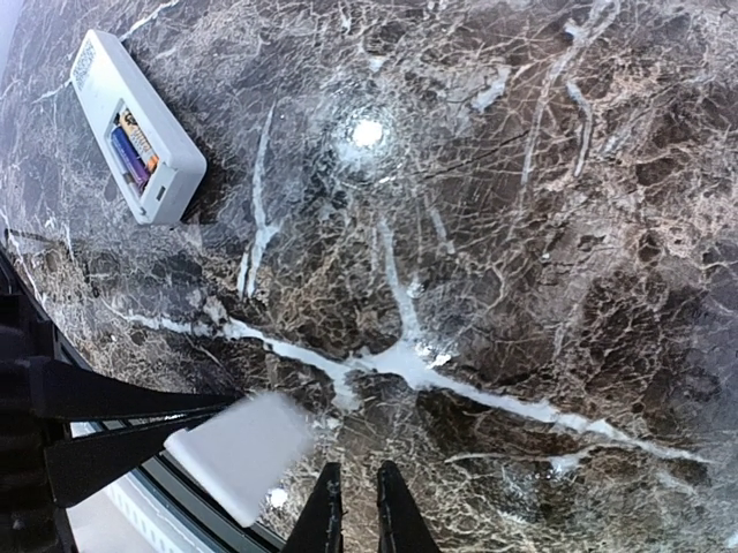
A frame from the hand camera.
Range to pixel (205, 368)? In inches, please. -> about 6.4 inches
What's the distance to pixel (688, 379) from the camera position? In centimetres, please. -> about 7.8 centimetres
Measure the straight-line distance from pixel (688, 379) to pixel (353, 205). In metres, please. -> about 0.112 metres
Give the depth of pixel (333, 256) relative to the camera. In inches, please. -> about 5.0 inches
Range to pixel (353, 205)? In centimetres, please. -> about 12.1 centimetres
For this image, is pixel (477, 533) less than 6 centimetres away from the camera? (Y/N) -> N
